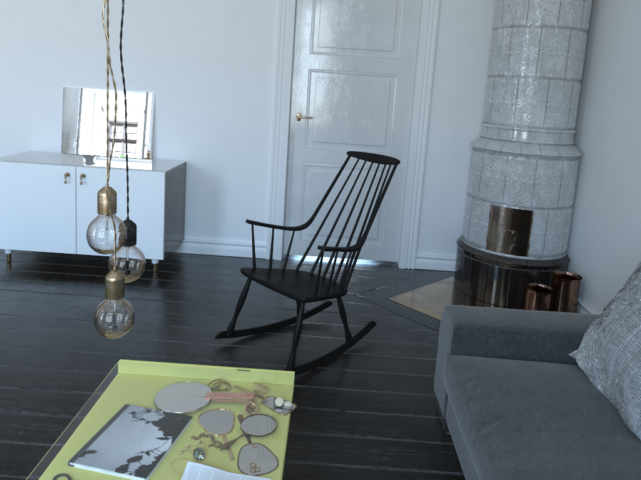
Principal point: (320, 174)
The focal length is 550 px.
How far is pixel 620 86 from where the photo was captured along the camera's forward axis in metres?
3.24

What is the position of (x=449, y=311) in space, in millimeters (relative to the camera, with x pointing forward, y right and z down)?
(2276, 534, 567)

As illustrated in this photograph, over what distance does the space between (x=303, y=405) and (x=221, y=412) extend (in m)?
8.06

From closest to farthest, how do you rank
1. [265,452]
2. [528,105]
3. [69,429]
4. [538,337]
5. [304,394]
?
[538,337] → [304,394] → [528,105] → [69,429] → [265,452]

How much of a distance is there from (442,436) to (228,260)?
237 centimetres

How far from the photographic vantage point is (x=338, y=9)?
409 centimetres

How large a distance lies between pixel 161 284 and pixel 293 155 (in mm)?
1364

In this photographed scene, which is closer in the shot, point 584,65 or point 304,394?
point 304,394

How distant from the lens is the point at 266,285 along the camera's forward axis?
270 centimetres

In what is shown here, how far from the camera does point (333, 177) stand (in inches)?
169

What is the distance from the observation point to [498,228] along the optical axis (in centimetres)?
363

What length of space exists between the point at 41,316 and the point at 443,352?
2.21 metres

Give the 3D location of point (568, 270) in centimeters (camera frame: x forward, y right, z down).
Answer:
(376, 169, 66)

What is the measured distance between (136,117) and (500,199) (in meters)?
2.70

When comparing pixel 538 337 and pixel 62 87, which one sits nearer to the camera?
pixel 538 337

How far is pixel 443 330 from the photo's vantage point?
2297 millimetres

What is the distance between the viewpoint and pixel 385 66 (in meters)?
4.15

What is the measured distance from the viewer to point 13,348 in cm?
270

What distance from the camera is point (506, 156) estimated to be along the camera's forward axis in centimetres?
356

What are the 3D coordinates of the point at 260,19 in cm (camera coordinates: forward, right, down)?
(407, -45, -115)

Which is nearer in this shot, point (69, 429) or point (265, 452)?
point (69, 429)

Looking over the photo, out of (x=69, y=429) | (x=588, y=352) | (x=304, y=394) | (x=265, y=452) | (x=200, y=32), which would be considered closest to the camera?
(x=588, y=352)

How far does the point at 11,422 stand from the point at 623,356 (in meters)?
2.23
